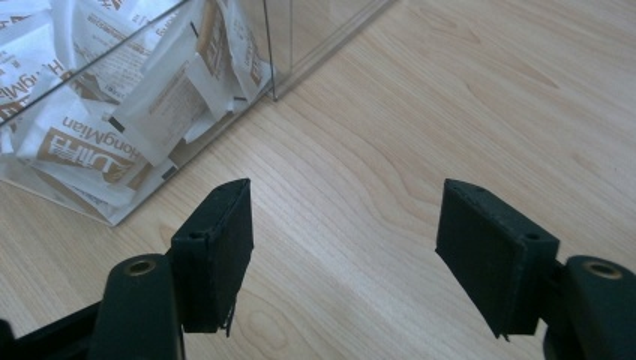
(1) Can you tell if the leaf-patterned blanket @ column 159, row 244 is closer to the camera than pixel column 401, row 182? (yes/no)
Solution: I don't see the leaf-patterned blanket anywhere in the frame.
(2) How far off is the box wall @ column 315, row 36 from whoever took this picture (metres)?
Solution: about 0.27 m
